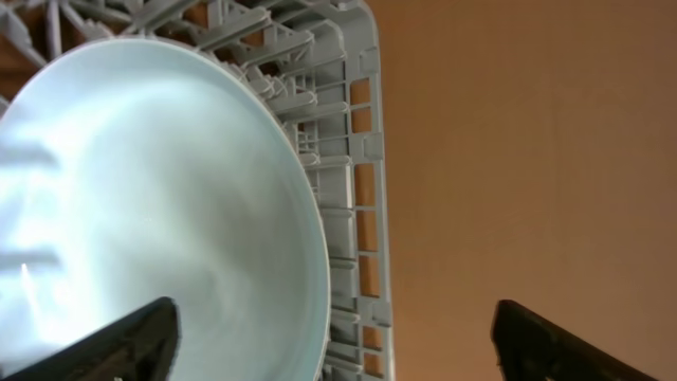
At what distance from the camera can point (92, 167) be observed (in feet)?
0.559

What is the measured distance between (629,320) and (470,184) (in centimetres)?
22.4

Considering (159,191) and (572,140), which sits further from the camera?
(572,140)

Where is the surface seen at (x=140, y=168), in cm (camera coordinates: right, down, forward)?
(-9.7, -1.0, 17.0)

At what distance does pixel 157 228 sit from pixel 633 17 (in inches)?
18.36

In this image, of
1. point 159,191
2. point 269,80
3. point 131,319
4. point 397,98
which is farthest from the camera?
point 397,98

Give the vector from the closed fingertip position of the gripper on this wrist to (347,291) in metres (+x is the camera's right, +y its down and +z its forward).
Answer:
(0.014, 0.080, 0.293)

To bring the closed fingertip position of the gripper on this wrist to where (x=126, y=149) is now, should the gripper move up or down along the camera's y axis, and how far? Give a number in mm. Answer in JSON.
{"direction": "up", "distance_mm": 54}

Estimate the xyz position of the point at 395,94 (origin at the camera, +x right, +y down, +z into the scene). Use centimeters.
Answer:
(8.3, -13.2, 47.5)

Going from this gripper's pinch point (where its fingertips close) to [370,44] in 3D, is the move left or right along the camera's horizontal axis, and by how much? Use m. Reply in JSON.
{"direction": "right", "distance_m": 0.039}

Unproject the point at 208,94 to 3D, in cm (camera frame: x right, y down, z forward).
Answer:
(-5.1, -3.9, 13.9)

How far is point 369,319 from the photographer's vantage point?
0.381 meters

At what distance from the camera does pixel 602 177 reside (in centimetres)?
37.0

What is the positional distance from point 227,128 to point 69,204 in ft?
0.327

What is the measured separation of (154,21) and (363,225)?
0.903ft

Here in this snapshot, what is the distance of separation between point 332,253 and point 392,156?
0.170 meters

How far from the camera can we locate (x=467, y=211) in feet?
1.458

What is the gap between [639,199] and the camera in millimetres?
357

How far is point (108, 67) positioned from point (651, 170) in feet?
1.535

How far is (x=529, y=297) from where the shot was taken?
421mm

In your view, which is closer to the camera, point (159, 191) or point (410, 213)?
point (159, 191)

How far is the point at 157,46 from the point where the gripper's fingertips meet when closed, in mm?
115

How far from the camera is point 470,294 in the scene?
0.455m

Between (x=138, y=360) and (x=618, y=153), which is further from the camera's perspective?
(x=618, y=153)

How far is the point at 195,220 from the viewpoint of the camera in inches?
6.90

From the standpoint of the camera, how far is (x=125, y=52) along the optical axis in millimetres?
132

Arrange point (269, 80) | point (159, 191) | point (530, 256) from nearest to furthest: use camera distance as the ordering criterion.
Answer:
point (159, 191) < point (269, 80) < point (530, 256)
